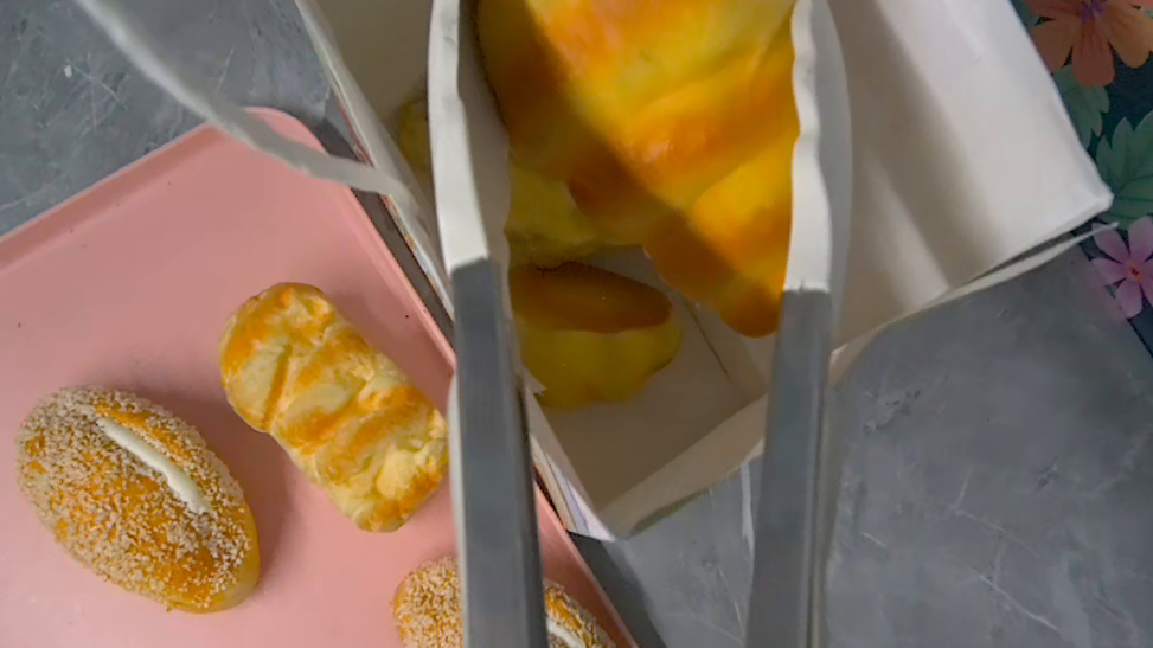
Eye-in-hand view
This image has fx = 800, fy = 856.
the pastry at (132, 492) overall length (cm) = 11.3
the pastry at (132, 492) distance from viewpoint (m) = 0.318
